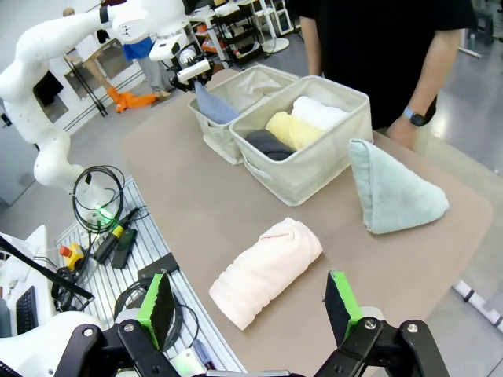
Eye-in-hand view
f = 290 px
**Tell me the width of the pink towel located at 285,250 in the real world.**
98 millimeters

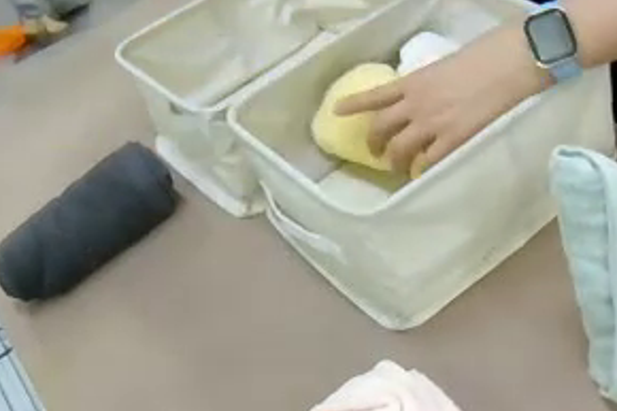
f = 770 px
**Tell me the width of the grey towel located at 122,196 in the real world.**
84 millimeters

